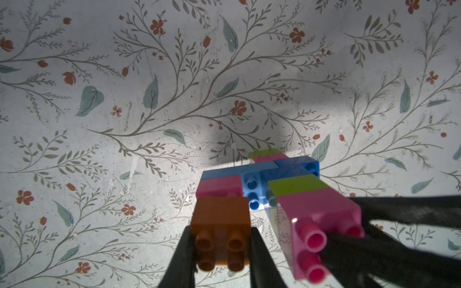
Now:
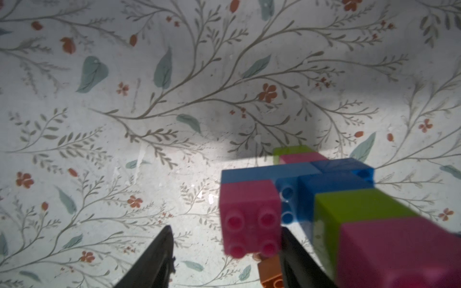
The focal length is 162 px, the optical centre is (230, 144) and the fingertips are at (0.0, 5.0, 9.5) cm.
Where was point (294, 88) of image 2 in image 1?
[260, 103]
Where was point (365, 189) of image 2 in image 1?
[303, 175]
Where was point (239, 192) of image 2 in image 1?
[212, 184]
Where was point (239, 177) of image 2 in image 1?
[214, 175]
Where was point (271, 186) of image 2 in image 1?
[237, 179]
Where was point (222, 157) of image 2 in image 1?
[205, 163]
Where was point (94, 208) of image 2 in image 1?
[90, 219]
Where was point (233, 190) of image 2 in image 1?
[207, 185]
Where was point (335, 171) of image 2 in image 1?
[289, 165]
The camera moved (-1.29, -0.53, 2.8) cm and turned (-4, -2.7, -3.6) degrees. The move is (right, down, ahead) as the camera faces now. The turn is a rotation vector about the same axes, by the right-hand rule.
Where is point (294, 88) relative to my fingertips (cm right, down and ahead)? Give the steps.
Same point in image 1: (260, 103)
Lens distortion: small
Without the rotation = (260, 103) rotated by (4, 2.7, 3.6) degrees = (272, 93)
Disparity in x = 272 - 294 = -22 px
Pixels from centre = 272 - 230 = 42 px
Depth = (focal length * move right - pixels from centre * move ahead) / disparity = (162 * (-1.29) - 42 * 2.8) / (-22) = (-208.98 - 117.6) / (-22) = -326.58 / (-22) = 14.8 cm
Right of the camera ~ 5.9 cm
Down from the camera ~ -4.8 cm
From the fingertips = (right, down, depth) - fingertips = (5.9, -4.8, 14.8) - (0.0, 5.0, 9.5) = (5.9, -9.8, 5.3) cm
Between the fingers? no
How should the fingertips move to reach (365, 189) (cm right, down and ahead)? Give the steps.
Same point in image 1: (303, 175)
Lens distortion: small
Without the rotation = (303, 175) rotated by (4, 2.7, 3.6) degrees = (310, 169)
Disparity in x = 310 - 365 = -55 px
Pixels from centre = 310 - 230 = 80 px
Depth = (focal length * move right - pixels from centre * move ahead) / disparity = (162 * (-1.29) - 80 * 2.8) / (-55) = (-208.98 - 224) / (-55) = -432.98 / (-55) = 7.9 cm
Right of the camera = (x - centre x) * depth / focal length = (365 - 230) * 7.9 / 162 = 6.6 cm
Down from the camera = (y - centre y) * depth / focal length = (189 - 144) * 7.9 / 162 = 2.2 cm
From the fingertips = (right, down, depth) - fingertips = (6.6, 2.2, 7.9) - (0.0, 5.0, 9.5) = (6.6, -2.8, -1.6) cm
Between the fingers? no
